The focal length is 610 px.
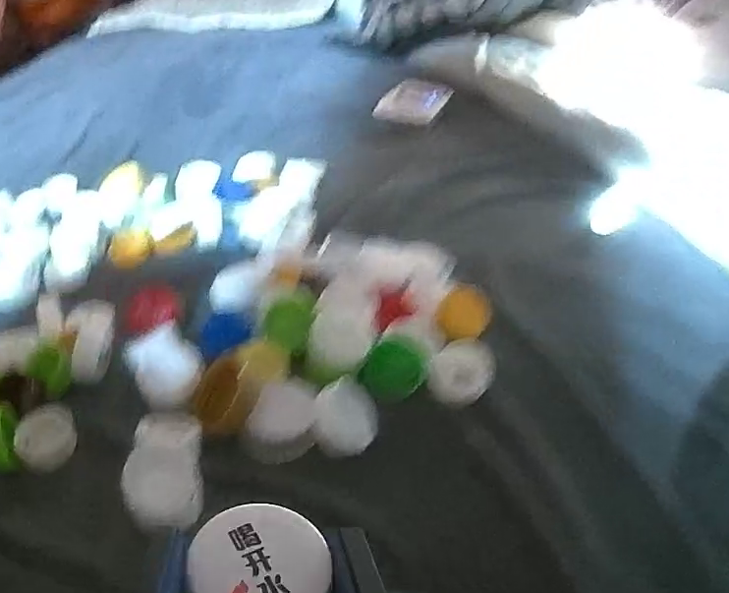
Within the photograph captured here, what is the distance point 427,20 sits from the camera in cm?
71.8

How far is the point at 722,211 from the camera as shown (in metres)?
0.476

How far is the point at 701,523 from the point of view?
26.0cm

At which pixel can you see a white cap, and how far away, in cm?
[256,572], 10.3 cm

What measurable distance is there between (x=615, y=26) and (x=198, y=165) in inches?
22.32

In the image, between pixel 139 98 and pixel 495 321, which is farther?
pixel 139 98

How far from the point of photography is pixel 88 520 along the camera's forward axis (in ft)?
0.746

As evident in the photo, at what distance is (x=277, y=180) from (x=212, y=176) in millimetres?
51

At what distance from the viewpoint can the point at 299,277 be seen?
0.355 meters

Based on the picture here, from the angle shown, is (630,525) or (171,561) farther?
(630,525)

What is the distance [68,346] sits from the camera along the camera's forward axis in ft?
0.942

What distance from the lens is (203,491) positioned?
24.7cm

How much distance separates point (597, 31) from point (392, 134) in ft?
1.155

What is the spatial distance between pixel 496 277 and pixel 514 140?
24.1 cm

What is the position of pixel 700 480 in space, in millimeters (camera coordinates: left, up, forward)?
(-189, -89, 283)

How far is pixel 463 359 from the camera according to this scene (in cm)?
31.1

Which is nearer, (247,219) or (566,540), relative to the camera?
(566,540)

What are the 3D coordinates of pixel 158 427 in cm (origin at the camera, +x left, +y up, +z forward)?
(9.2, -5.8, 25.5)
